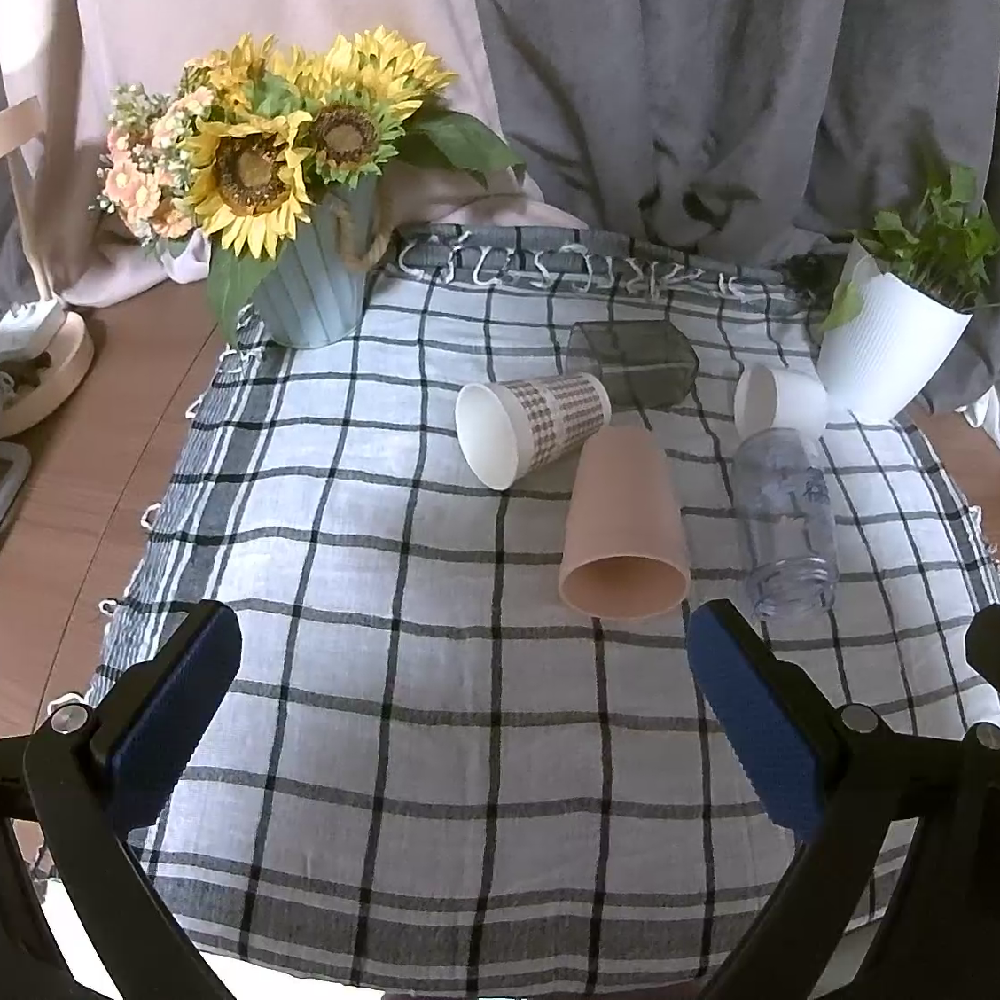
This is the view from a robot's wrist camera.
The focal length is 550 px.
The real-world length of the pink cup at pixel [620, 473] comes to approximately 12.0 centimetres.
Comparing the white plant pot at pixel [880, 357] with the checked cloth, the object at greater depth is the white plant pot.
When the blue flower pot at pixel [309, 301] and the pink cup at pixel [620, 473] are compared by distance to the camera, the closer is the pink cup.
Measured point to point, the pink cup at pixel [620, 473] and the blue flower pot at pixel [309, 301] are 28.6 centimetres apart.
